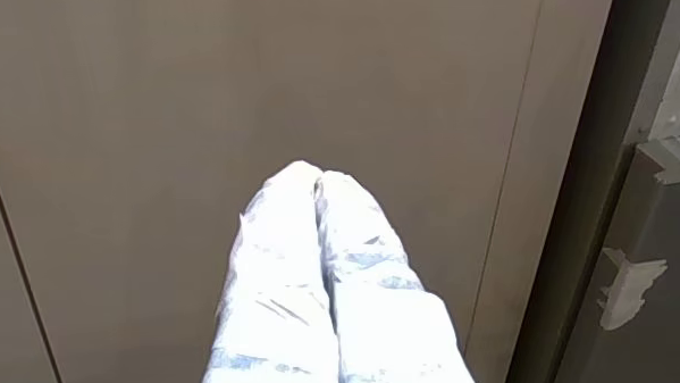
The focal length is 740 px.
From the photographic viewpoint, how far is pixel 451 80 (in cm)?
63.5

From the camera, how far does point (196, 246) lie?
65.5 cm

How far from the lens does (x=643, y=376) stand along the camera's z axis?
84.4 centimetres

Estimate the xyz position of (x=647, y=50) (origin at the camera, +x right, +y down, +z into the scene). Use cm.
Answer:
(25.5, -11.7, 66.4)

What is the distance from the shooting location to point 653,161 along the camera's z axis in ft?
2.244

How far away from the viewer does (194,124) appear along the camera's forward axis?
1.908ft

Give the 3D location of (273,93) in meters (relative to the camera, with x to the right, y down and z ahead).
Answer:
(-0.055, -0.077, 0.589)

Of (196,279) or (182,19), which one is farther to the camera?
(196,279)

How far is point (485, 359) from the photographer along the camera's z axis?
2.911 ft

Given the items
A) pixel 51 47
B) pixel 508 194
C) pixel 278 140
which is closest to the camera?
pixel 51 47

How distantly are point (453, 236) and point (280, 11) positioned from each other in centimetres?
30.8

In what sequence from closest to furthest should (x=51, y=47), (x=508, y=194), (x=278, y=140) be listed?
(x=51, y=47) < (x=278, y=140) < (x=508, y=194)

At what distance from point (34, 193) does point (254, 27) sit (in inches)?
8.63

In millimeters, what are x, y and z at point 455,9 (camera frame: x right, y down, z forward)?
(86, -139, 596)

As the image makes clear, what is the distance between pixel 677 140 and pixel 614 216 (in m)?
0.086

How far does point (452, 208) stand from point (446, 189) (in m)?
0.026

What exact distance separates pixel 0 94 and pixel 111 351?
297 mm

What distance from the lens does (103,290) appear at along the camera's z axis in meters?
0.651

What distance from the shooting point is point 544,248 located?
834 mm

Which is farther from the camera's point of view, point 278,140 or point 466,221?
point 466,221

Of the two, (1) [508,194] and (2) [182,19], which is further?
(1) [508,194]

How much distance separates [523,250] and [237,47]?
394mm

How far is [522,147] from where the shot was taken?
0.706 meters
